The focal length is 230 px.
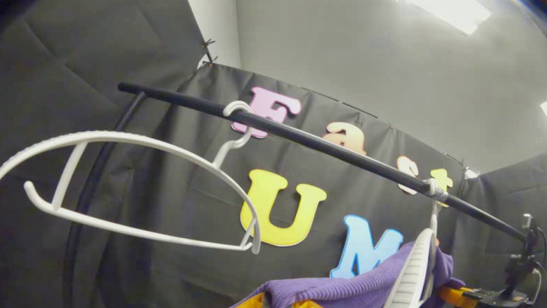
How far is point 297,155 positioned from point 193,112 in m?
0.541

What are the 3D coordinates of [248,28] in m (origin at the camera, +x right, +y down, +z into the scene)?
(-0.284, -1.740, 2.258)

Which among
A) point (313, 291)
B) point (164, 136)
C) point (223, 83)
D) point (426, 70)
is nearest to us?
point (313, 291)

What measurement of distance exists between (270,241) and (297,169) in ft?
1.171

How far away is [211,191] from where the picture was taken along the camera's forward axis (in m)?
0.820

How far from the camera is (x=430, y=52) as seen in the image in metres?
1.552

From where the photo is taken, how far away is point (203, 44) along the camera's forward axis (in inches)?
47.54

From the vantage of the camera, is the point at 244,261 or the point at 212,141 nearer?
the point at 244,261

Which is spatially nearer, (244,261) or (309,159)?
(244,261)

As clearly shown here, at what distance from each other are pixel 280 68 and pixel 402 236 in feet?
8.996

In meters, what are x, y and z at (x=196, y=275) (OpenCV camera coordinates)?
(-0.273, 0.474, 0.632)

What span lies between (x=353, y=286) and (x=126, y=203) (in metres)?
0.872

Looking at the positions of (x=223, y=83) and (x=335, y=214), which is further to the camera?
(x=223, y=83)

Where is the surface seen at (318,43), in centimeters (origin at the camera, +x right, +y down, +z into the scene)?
(50.7, -144.3, 219.6)

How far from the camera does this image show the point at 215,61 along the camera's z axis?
139.9 centimetres

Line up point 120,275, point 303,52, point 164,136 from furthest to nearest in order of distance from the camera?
point 303,52 → point 164,136 → point 120,275

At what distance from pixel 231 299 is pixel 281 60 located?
2894mm

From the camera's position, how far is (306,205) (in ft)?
2.779

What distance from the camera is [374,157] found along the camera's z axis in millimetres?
1072

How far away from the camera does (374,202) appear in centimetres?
91.7

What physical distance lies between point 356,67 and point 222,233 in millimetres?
2481

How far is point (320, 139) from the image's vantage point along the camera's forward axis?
0.251 meters

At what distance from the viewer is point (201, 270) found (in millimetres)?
643
